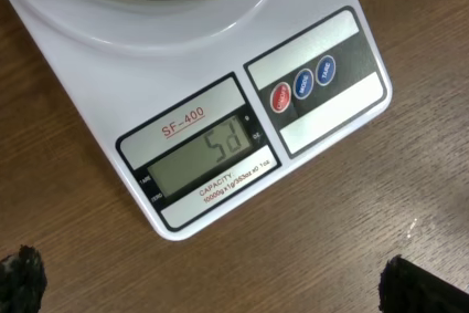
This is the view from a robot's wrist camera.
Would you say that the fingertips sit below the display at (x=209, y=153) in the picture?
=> yes
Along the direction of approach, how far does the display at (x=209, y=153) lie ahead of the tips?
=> 90 mm
